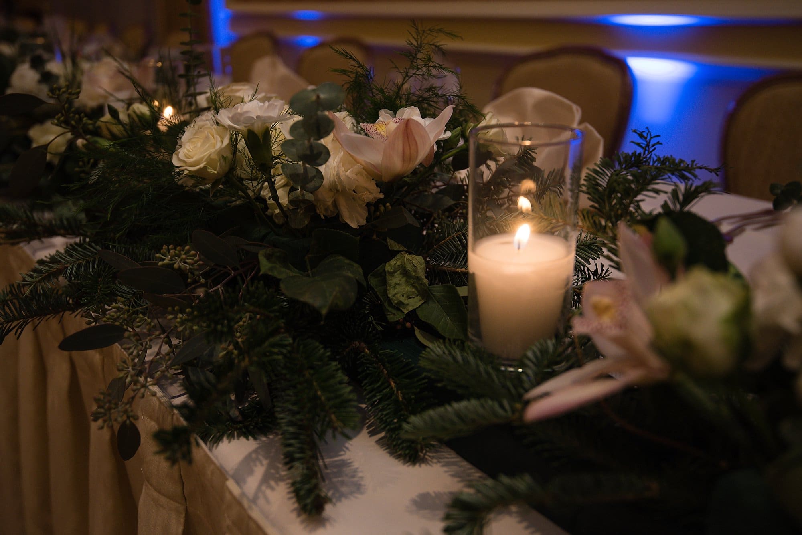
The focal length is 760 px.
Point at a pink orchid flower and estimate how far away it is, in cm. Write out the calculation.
Position in the image: (609, 336)
Edges: (558, 415), (648, 240)
Apparent size = √((648 − 558)² + (415 − 240)²) = 197 px
Actual size ≈ 12.1 cm
Distance from the camera = focal length × actual size ÷ apparent size = 760 × 12.1 ÷ 197 = 46.7 cm
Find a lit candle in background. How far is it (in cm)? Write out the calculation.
Position in the image: (520, 286)
Edges: (504, 360), (528, 201)
Apparent size = √((528 − 504)² + (360 − 201)²) = 161 px
Actual size ≈ 12.6 cm
Distance from the camera = focal length × actual size ÷ apparent size = 760 × 12.6 ÷ 161 = 59.5 cm
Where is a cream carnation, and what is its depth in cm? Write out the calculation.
Position in the image: (345, 187)
Edges: (331, 136), (355, 227)
Apparent size = √((355 − 331)² + (227 − 136)²) = 94 px
Actual size ≈ 8.4 cm
Distance from the camera = focal length × actual size ÷ apparent size = 760 × 8.4 ÷ 94 = 67.9 cm
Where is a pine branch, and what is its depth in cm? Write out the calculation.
Position in the image: (460, 418)
Edges: (403, 429), (520, 407)
Apparent size = √((520 − 403)² + (429 − 407)²) = 119 px
Actual size ≈ 8.3 cm
Distance from the camera = focal length × actual size ÷ apparent size = 760 × 8.3 ÷ 119 = 53.0 cm
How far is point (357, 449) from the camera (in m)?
0.644
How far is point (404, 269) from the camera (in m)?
0.690
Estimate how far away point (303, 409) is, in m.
0.575
